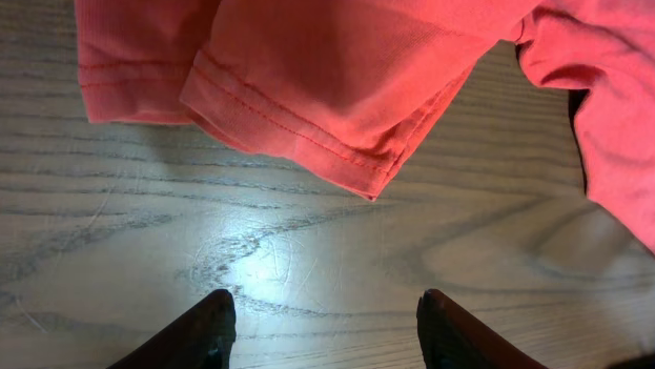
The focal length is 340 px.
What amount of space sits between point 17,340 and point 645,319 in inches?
18.78

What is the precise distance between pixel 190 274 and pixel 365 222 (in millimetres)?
90

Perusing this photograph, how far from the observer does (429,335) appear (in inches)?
3.42

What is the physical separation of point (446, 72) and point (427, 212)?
8.2cm

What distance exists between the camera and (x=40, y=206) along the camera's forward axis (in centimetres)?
13.2

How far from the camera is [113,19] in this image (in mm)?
110

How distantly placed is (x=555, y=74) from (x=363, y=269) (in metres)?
0.147

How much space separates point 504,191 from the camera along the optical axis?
0.669 feet

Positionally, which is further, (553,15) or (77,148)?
(553,15)

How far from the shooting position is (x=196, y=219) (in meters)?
0.153

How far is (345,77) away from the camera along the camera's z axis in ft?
0.409

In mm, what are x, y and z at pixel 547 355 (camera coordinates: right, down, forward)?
(192, 150, 293)

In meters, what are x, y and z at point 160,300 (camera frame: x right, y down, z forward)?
(-0.080, 0.055, 0.162)

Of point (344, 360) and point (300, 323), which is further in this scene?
point (344, 360)

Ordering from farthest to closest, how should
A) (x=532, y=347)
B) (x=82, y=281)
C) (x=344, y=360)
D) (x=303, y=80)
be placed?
(x=532, y=347) > (x=344, y=360) > (x=82, y=281) > (x=303, y=80)

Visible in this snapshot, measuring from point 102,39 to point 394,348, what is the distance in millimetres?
229

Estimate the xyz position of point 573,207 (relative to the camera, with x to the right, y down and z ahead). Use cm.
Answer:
(16.7, 1.6, 22.9)

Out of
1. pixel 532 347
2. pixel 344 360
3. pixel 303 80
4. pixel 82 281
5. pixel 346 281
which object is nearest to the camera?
pixel 303 80

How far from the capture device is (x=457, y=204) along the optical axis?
0.196m

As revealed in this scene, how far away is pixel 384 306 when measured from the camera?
0.209 meters

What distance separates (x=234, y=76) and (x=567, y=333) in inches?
13.33

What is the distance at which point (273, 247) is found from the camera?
0.558ft
